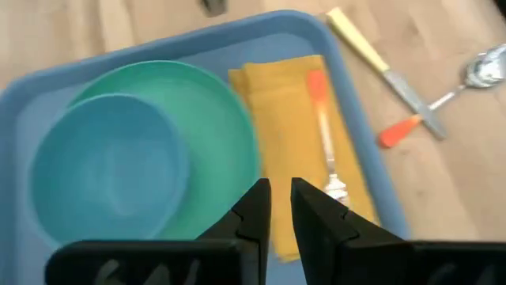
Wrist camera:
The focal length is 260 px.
Which way, left or right, should the blue bowl at (103,165) be dragged across the image to reach the fork at (324,135)?
a. left b. right
b. right
To end up at the yellow napkin at (288,150), should the spoon at (443,100) be nudged left or right?
a. left b. right
a. left
Based on the image, should the gripper go right or left to line up with the knife at (379,64)?
a. left b. right
b. right
Keeping the blue bowl at (103,165) where it is, which way must the turquoise plate at (213,119) be moved to reach it, right or left?
a. right b. left
b. left
Looking at the frame, which way is the knife at (379,64) from the fork at (324,135), up or down?
a. up b. down
a. up
Which way in the image, up or down, should the robot move the spoon at (443,100) to put it at the yellow napkin at (288,150)?
a. up b. down
b. down
